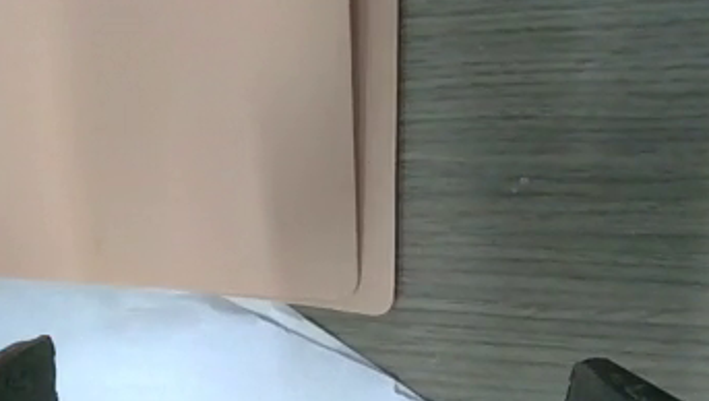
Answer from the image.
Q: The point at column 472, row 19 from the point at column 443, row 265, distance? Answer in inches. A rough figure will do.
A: 2 inches
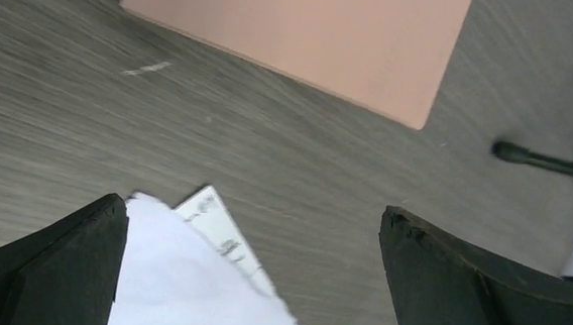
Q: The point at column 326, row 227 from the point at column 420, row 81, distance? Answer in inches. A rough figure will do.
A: 5 inches
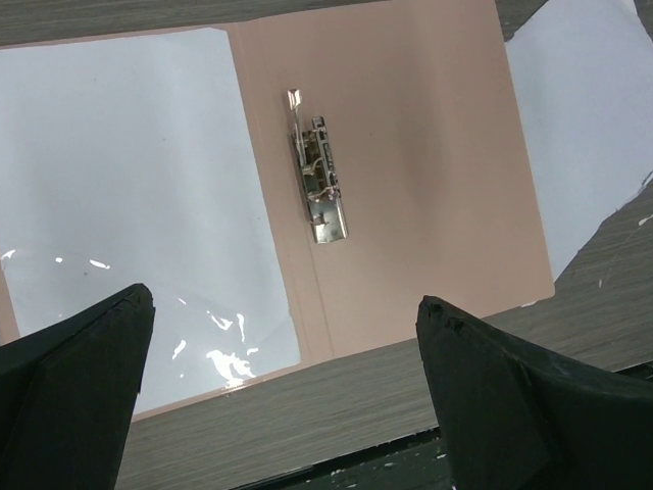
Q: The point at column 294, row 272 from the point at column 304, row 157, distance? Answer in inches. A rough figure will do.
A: 4 inches
